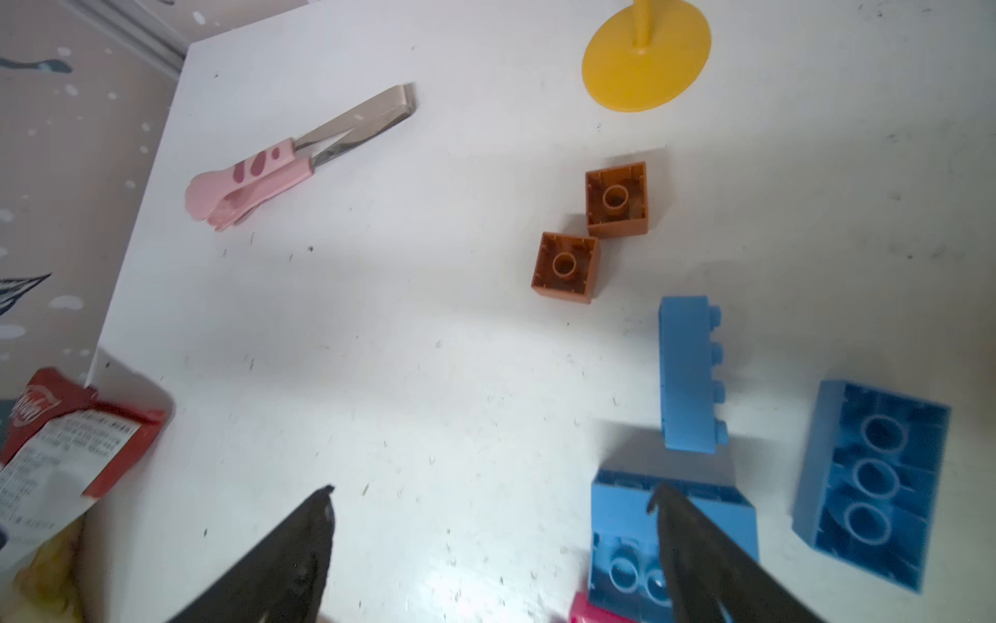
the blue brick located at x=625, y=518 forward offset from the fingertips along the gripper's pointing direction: 4 cm
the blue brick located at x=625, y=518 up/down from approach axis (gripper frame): 6 cm down
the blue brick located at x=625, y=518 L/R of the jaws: Right
